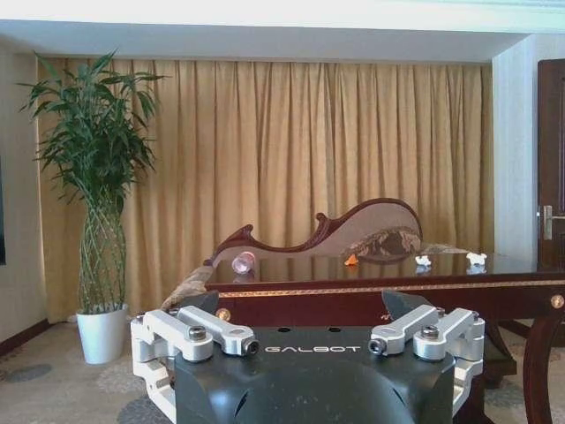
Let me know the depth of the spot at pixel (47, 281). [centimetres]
302.2 centimetres
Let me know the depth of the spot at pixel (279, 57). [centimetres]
304.1 centimetres
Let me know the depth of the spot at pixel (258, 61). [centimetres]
315.5 centimetres
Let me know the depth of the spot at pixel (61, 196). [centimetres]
294.4 centimetres
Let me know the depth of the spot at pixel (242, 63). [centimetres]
314.8 centimetres
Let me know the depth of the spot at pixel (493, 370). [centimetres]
190.2 centimetres
